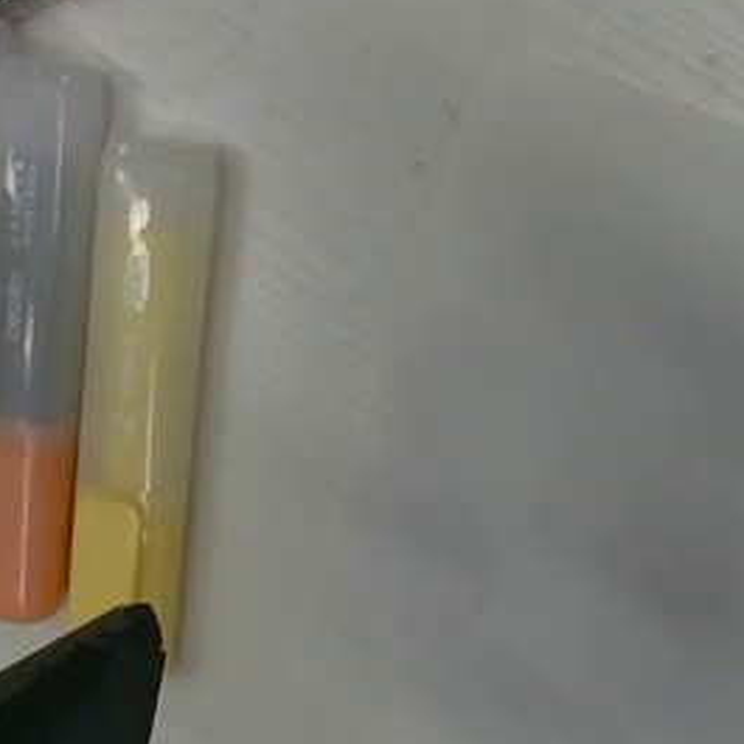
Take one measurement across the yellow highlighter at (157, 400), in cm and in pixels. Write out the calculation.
Actual size ≈ 2.4 cm
Edge pixels: (82, 393), (199, 404)
Size in pixels = √((199 − 82)² + (404 − 393)²) = 118 px
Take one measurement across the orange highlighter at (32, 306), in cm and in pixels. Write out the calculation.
Actual size ≈ 11.8 cm
Edge pixels: (12, 622), (49, 61)
Size in pixels = √((49 − 12)² + (622 − 61)²) = 562 px
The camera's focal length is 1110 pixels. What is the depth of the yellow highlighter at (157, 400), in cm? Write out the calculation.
Distance from the camera = focal length × actual size / size in pixels = 1110 × 2.4 / 118 = 22.6 cm
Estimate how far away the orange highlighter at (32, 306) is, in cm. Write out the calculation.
Distance from the camera = focal length × actual size / size in pixels = 1110 × 11.8 / 562 = 23.3 cm
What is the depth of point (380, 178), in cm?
21.7
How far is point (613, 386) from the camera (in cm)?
21.9
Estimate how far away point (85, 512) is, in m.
0.231
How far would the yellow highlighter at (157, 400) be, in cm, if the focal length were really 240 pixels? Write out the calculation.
Distance from the camera = focal length × actual size / size in pixels = 240 × 2.4 / 118 = 4.9 cm
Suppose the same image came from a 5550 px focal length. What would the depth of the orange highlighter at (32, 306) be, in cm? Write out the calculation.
Distance from the camera = focal length × actual size / size in pixels = 5550 × 11.8 / 562 = 116.5 cm
